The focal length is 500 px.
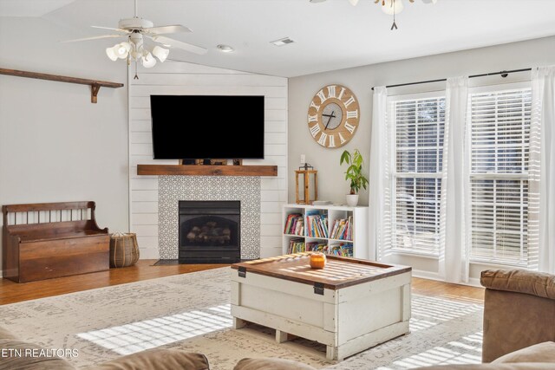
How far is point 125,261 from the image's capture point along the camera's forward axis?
6445 millimetres

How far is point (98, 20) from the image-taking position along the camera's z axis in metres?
5.57

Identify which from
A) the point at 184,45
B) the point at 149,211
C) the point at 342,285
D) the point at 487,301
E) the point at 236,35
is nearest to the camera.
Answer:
the point at 487,301

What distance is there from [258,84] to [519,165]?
3.70m

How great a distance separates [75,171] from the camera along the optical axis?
6348mm

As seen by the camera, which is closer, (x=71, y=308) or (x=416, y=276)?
(x=71, y=308)

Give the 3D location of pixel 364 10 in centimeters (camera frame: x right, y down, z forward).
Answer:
(79, -157, 447)

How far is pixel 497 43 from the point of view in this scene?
5332mm

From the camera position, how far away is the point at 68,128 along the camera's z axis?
6.27m

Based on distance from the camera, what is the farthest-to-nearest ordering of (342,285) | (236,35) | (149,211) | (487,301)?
(149,211)
(236,35)
(342,285)
(487,301)

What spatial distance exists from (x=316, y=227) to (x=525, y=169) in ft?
8.58

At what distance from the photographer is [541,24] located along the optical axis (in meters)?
4.61

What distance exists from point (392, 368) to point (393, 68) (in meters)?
4.18

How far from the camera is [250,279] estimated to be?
146 inches

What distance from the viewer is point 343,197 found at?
682 cm

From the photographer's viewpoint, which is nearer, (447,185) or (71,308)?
(71,308)

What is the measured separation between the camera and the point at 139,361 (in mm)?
1285

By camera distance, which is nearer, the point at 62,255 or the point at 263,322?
the point at 263,322

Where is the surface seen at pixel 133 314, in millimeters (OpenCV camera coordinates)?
(-1223, 1109, 4227)

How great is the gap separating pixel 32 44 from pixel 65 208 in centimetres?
201

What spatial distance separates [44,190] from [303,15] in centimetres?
377

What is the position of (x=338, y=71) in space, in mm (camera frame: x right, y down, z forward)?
(844, -1569, 6848)

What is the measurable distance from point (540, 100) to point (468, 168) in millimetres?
997
